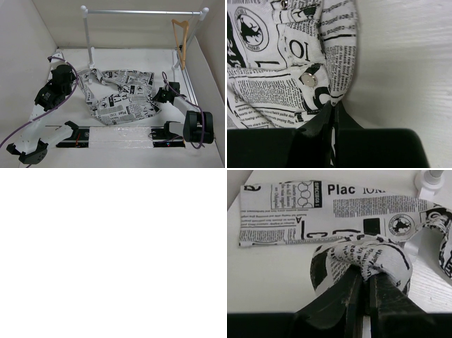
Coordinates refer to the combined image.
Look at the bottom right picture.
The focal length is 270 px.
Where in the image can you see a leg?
(363, 258)

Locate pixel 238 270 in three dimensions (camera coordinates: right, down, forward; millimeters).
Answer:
(-176, 28, 500)

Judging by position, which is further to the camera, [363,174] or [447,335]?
[363,174]

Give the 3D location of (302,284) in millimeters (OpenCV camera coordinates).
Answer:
(-63, 53, 490)

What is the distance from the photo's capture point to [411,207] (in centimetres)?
50.8

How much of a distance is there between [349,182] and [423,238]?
19.0 cm

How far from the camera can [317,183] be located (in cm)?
53.8

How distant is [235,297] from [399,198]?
1.158ft

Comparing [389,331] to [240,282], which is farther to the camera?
[240,282]

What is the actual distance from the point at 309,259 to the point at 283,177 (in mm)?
181

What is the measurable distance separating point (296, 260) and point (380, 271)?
39.2 cm

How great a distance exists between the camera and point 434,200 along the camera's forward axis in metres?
0.530

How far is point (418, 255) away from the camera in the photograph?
481 millimetres

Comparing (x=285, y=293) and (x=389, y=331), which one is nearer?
(x=389, y=331)

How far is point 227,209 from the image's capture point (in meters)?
0.544

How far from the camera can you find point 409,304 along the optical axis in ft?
0.275

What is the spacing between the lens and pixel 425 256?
0.482 m

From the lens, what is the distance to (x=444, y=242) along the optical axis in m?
0.460
